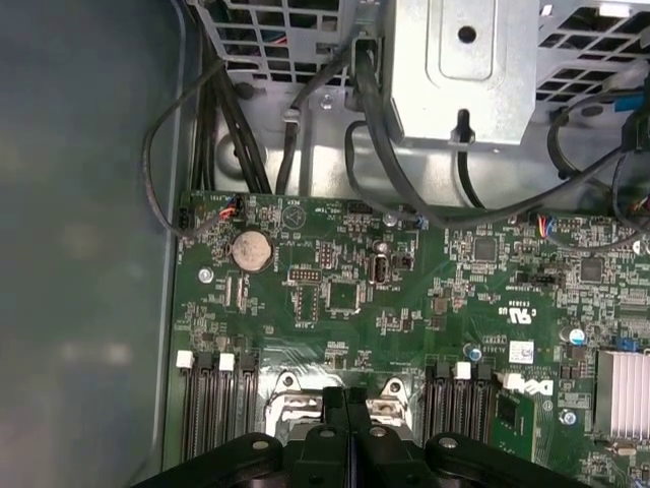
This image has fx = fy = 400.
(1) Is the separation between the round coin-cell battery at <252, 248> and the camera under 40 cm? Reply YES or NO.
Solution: YES
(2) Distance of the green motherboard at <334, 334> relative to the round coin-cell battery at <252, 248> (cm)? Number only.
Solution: 6.2
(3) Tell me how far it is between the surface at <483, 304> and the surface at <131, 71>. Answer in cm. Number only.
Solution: 19.6
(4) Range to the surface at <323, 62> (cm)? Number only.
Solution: 19.5
